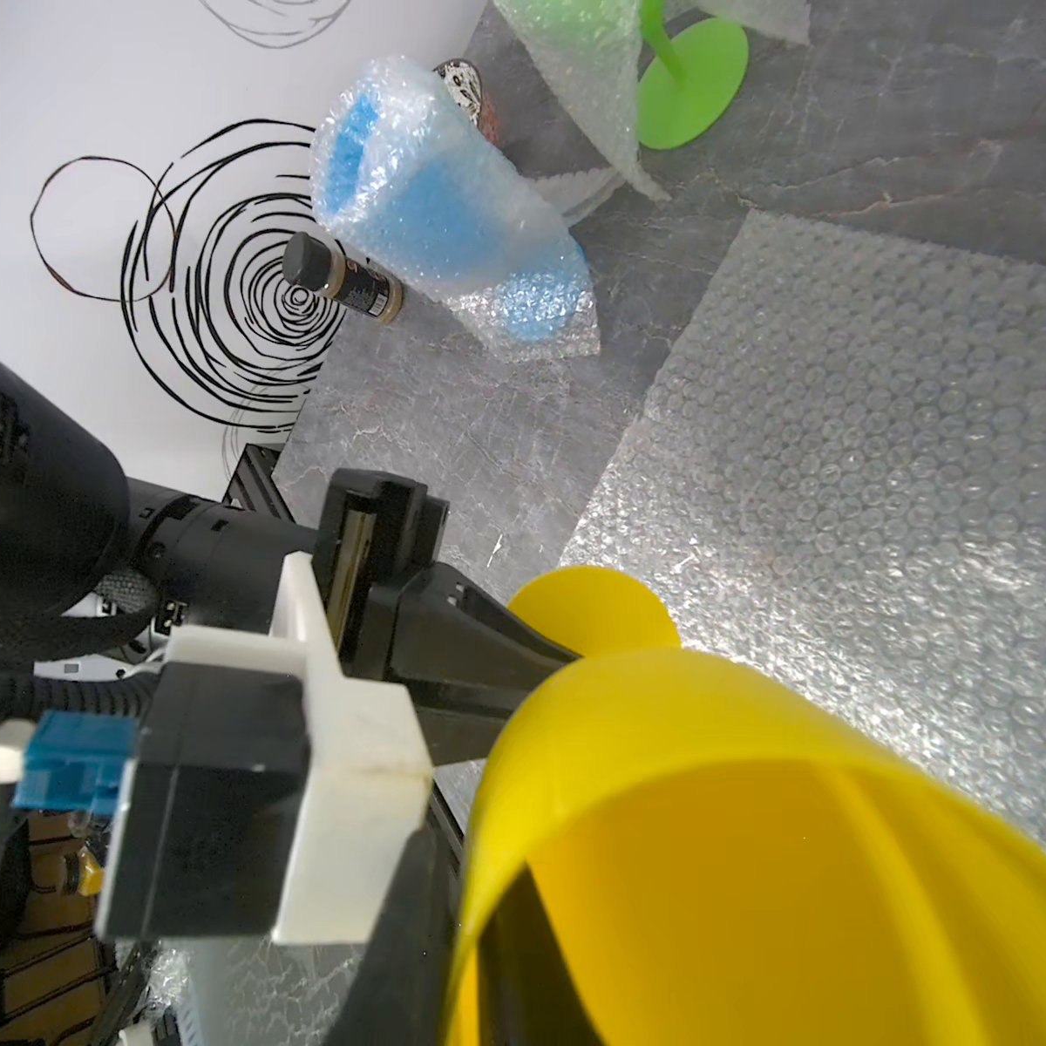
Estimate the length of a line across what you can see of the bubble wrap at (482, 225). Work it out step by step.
True size ≈ 19.1 cm
Endpoints: (331, 114), (596, 310)
Size in pixels = √((596 − 331)² + (310 − 114)²) = 330 px
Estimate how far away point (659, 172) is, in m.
0.382
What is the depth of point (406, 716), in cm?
9.9
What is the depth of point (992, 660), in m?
0.242
